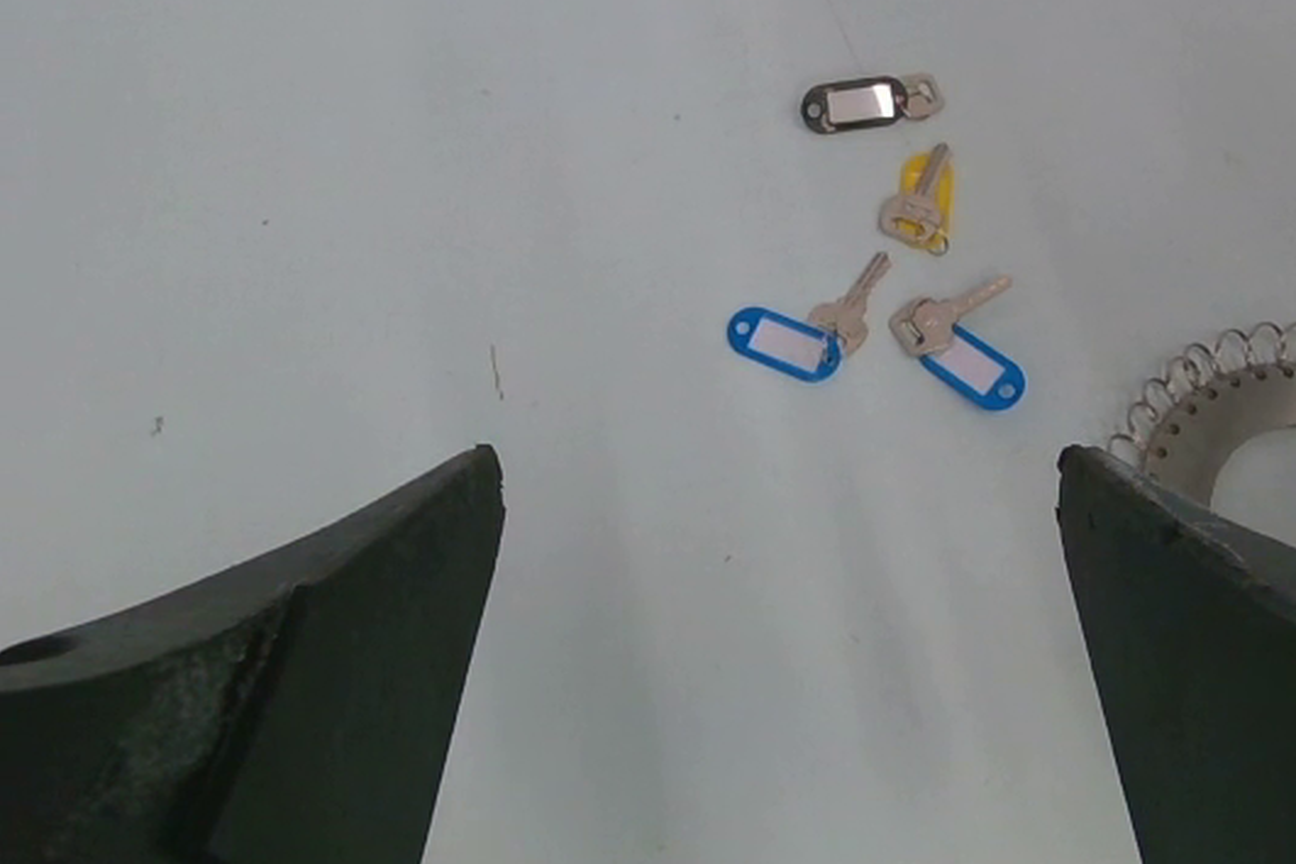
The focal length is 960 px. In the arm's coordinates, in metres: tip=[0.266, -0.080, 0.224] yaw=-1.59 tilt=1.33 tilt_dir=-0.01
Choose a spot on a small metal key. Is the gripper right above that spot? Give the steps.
Small metal key: pixel (840, 316)
Where the gripper would land: (801, 665)
Offset right in the picture ≈ 0.017 m
Offset up in the picture ≈ 0.139 m
Picture right, in the arm's axes = (cos(yaw), sin(yaw)) = (cos(-1.59), sin(-1.59)) = (-0.019, -1.000)
Picture up, in the arm's axes = (-sin(yaw), cos(yaw)) = (1.000, -0.019)
Move = offset right * picture right + offset up * picture up = 0.017 * (-0.019, -1.000) + 0.139 * (1.000, -0.019) = (0.139, -0.020) m
Goal = tip + move = (0.266, -0.080) + (0.139, -0.020) = (0.405, -0.100) m
Length of the move = sqrt(0.139^2 + (-0.020)^2) = 0.140 m
Lined up (within 0.02 m)? 0.140 >= 0.02, so no
